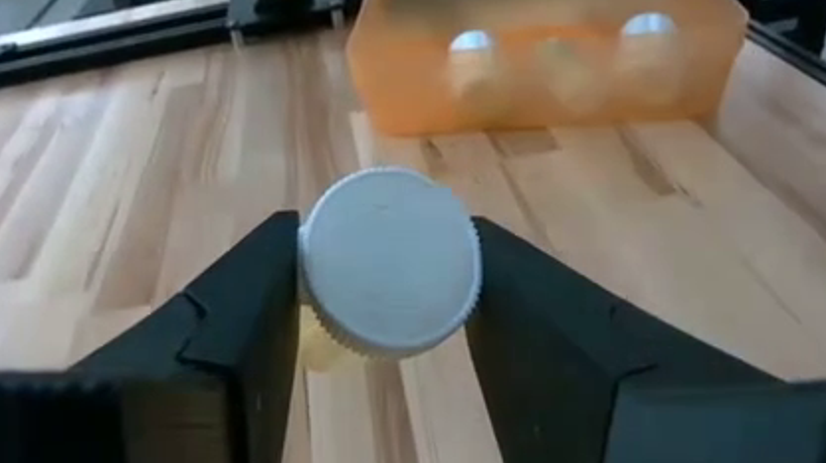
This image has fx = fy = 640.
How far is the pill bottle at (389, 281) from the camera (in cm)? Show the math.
True size ≈ 2.8 cm
Edge pixels: (389, 167), (389, 361)
Apparent size = 361 − 167 = 194 px
Depth = focal length × true size / apparent size = 640 × 2.8 / 194 = 9.2 cm
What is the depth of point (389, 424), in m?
0.279
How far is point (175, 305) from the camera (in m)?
0.073
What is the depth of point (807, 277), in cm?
30.1
